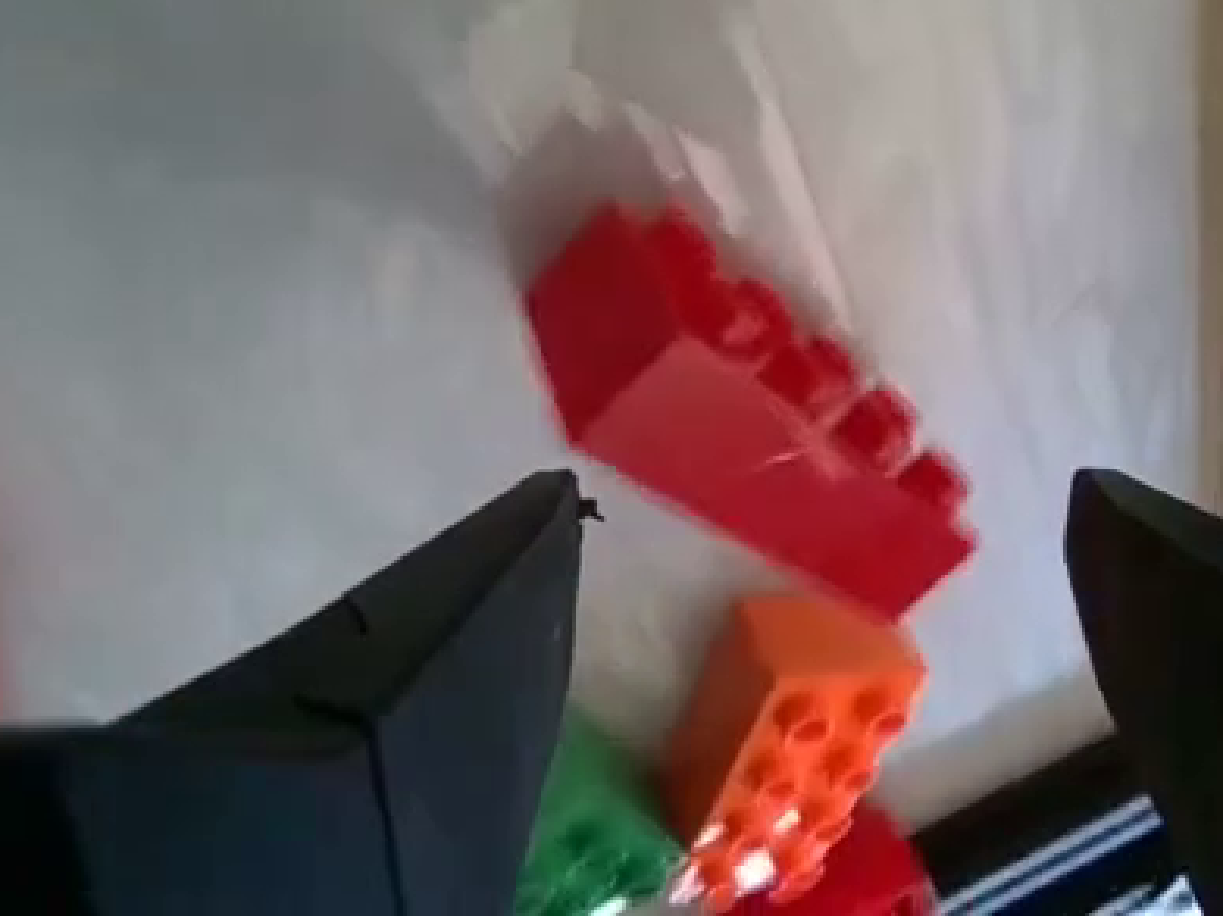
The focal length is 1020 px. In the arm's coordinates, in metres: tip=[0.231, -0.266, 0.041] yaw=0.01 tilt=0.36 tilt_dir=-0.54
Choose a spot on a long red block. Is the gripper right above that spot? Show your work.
Long red block: at (730, 429)
Spot straight below the gripper: (763, 450)
Error right in the image ~ -0.005 m
Error up in the image ~ 0.004 m
Image right, in the arm's axes = (cos(yaw), sin(yaw)) = (cos(0.01), sin(0.01)) = (1.000, 0.010)
Image up, in the arm's axes = (-sin(yaw), cos(yaw)) = (-0.010, 1.000)
Move = error right * image right + error up * image up = -0.005 * (1.000, 0.010) + 0.004 * (-0.010, 1.000) = (-0.005, 0.004) m
New position = tip + move = (0.231, -0.266) + (-0.005, 0.004) = (0.226, -0.262) m
Length of the move = sqrt((-0.005)**2 + 0.004**2) = 0.006 m
Lined up (within 0.02 m)? 0.006 < 0.02, so yes
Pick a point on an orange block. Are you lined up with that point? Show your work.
Orange block: at (796, 711)
Spot straight below the gripper: (763, 450)
Error right in the image ~ 0.014 m
Error up in the image ~ -0.072 m
Image right, in the arm's axes = (cos(yaw), sin(yaw)) = (cos(0.01), sin(0.01)) = (1.000, 0.010)
Image up, in the arm's axes = (-sin(yaw), cos(yaw)) = (-0.010, 1.000)
Move = error right * image right + error up * image up = 0.014 * (1.000, 0.010) + (-0.072) * (-0.010, 1.000) = (0.015, -0.072) m
New position = tip + move = (0.231, -0.266) + (0.015, -0.072) = (0.246, -0.338) m
Length of the move = sqrt(0.015**2 + (-0.072)**2) = 0.074 m
Lined up (within 0.02 m)? 0.074 >= 0.02, so no
